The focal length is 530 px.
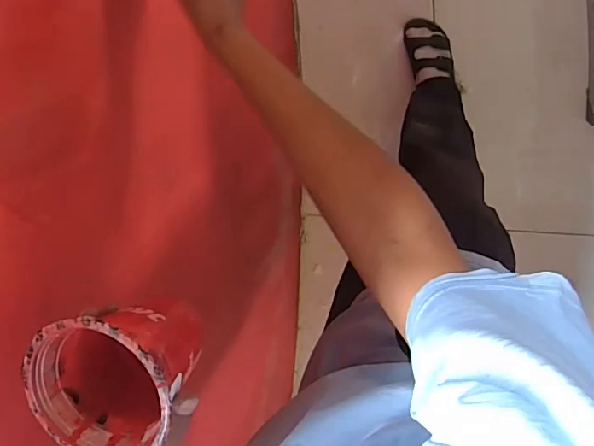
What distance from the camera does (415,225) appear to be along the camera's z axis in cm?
35.1

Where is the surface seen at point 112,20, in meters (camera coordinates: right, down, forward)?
(-0.170, -0.194, 0.455)

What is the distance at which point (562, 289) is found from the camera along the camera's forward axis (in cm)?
30.5

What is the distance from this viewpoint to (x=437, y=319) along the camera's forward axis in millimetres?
276

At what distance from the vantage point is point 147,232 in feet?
1.89

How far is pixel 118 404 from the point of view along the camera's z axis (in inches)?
12.40

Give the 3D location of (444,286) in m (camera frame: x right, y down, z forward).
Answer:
(0.089, 0.038, 0.302)

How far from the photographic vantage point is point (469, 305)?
278mm

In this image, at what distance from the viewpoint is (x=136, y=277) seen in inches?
22.12

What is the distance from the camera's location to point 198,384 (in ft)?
2.58

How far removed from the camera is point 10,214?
0.35 meters

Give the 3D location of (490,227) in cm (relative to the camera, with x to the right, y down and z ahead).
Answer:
(23.9, 1.3, 61.3)
